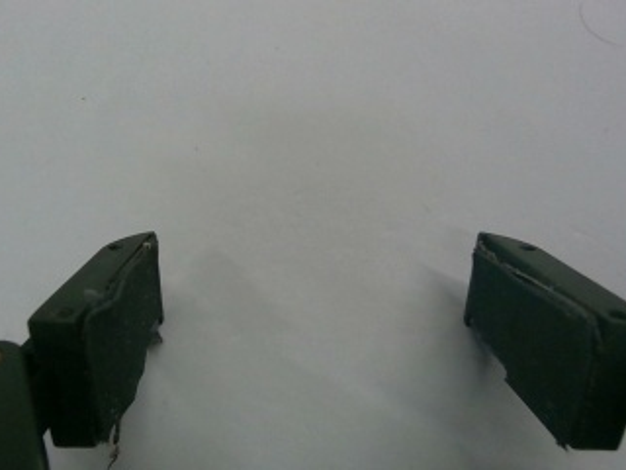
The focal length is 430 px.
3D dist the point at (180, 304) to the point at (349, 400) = 2.0 inches
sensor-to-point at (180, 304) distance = 4.6 inches
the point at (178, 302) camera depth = 4.6 inches
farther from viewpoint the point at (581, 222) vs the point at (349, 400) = the point at (581, 222)
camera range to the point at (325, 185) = 5.4 inches
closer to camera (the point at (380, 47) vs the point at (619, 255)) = the point at (619, 255)
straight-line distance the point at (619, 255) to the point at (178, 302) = 5.2 inches
